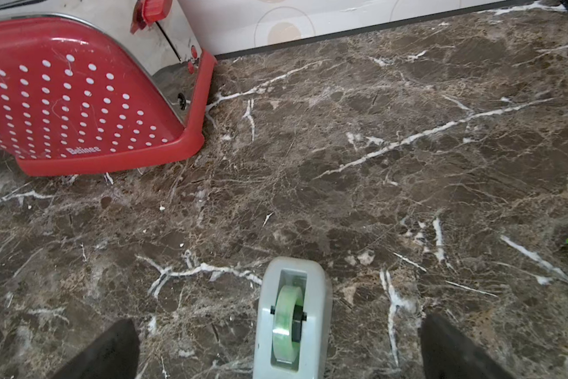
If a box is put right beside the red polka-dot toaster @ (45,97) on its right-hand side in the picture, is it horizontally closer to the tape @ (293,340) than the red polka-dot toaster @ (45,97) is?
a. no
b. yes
b

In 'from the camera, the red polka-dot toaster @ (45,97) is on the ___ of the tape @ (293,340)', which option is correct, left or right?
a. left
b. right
a

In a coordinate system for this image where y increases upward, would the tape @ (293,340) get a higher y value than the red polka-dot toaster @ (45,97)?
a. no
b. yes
a

